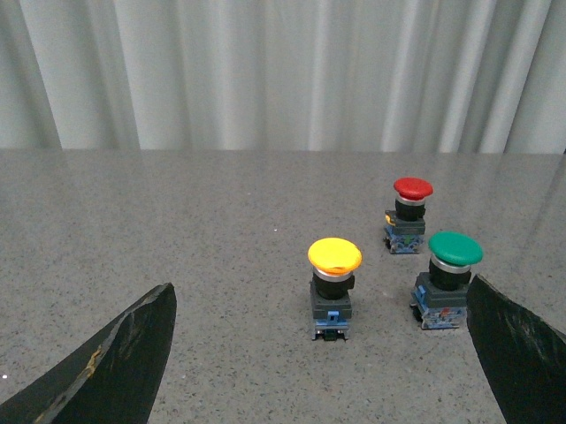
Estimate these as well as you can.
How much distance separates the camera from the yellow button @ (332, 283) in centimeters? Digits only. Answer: 25.4
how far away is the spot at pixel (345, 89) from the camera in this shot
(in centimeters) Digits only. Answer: 63.7
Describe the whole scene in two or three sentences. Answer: Three small objects with dark, blocky bases and round caps stand on a speckled grey surface: a yellow one near the middle, a green one to its right and a red one farther back. Two black gripper fingers reach in from the lower left and lower right. Behind the surface is a pale, vertically ridged backdrop that looks like a curtain or panel.
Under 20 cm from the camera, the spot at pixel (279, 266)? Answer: no
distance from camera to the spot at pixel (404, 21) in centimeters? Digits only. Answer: 57.3
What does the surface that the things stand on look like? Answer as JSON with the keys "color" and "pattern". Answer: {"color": "grey", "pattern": "speckled"}
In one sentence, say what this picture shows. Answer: Three small upright objects with round caps, one yellow, one green and one red, stand in front of a gripper's dark fingers.
